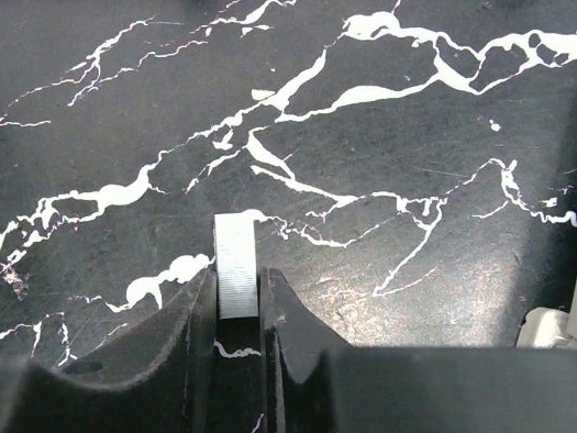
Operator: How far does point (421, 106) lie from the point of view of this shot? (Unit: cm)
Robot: 17.2 cm, roughly.
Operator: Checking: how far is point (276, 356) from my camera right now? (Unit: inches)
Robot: Roughly 3.3 in.
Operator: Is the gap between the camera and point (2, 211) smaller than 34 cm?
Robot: Yes.
